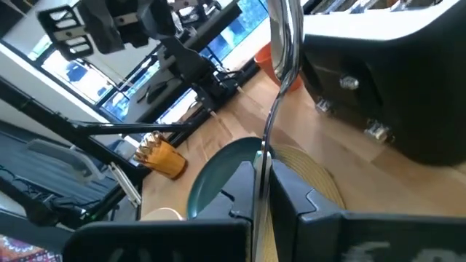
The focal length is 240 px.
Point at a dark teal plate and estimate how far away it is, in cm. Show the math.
Pixel: (238, 151)
Edges: (188, 201), (254, 137)
Apparent span = sqrt((254 - 188)^2 + (201 - 137)^2) = 92 px
Real span ≈ 17.5 cm
Depth = focal length * real span / apparent span = 240 * 17.5 / 92 = 45.7 cm
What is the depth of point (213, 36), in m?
0.990
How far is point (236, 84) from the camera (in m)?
0.703
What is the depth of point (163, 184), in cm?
63.7
